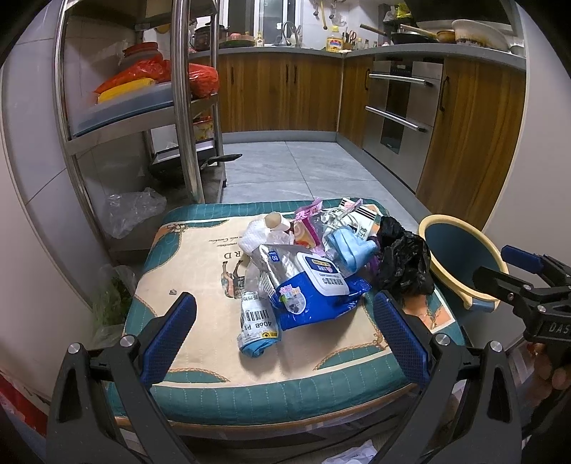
Do you think the light blue wad at [352, 250] or the crumpled black plastic bag at [403, 261] is closer to the camera?
Answer:
The crumpled black plastic bag.
How distant is the steel shelf rack at [186, 107] from the crumpled black plastic bag at [403, 261]?
Answer:
0.458 m.
Farther one, the barcode at [257, 325] or point [241, 268]?
Answer:
Point [241, 268].
How far does the steel shelf rack at [186, 107] lie from the point of view of this shot?
Answer:
0.348 m.
Nearer to camera: point [406, 178], or point [115, 212]?
Answer:
Point [115, 212].
